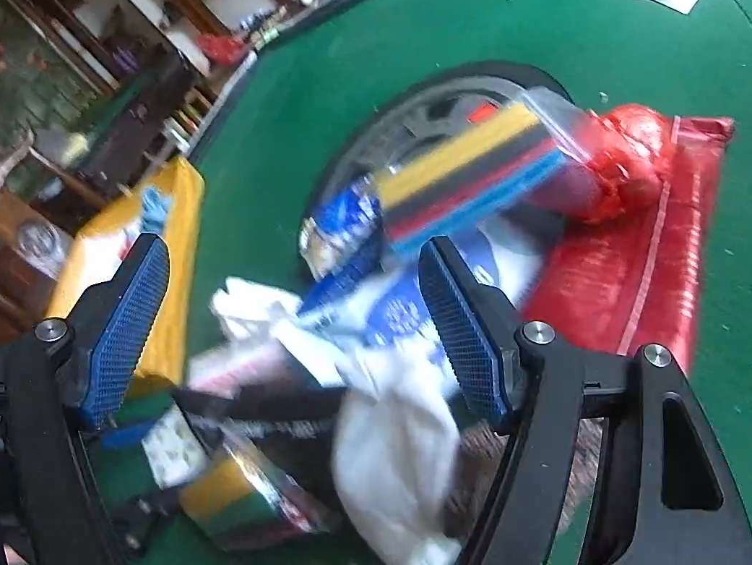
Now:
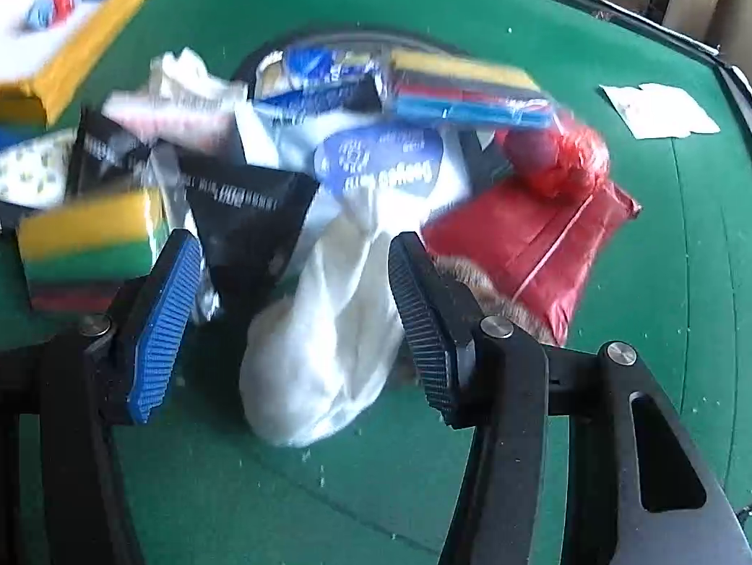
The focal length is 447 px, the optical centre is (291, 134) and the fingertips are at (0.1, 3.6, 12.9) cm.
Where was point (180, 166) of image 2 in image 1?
[257, 415]
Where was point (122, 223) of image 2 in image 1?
[232, 484]
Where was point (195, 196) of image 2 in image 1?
[279, 438]
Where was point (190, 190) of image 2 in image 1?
[273, 435]
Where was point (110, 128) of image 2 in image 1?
[199, 399]
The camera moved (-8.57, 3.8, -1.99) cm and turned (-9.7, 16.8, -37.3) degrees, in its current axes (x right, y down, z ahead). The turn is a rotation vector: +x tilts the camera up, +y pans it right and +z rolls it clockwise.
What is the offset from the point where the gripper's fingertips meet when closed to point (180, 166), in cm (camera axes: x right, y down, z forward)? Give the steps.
Same point in image 1: (257, 415)
Lens distortion: too large to triangulate
Depth by eye ≈ 18.9 cm
Right of the camera = (x − centre x) × depth ÷ focal length = (180 − 291) × 18.9 ÷ 447 = -4.7 cm
Down from the camera = (y − centre y) × depth ÷ focal length = (166 − 134) × 18.9 ÷ 447 = 1.4 cm
From the fingertips = (right, down, depth) − fingertips = (-4.7, 1.4, 18.9) − (0.1, 3.6, 12.9) = (-4.8, -2.2, 6.0) cm
Between the fingers? no
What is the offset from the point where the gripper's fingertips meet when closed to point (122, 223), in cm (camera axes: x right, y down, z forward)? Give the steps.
Same point in image 1: (232, 484)
Lens distortion: too large to triangulate
Depth by eye ≈ 16.9 cm
Right of the camera ≈ -6.8 cm
Down from the camera ≈ 3.6 cm
From the fingertips = (right, down, depth) − fingertips = (-6.8, 3.6, 16.9) − (0.1, 3.6, 12.9) = (-6.9, 0.0, 4.0) cm
Between the fingers? no
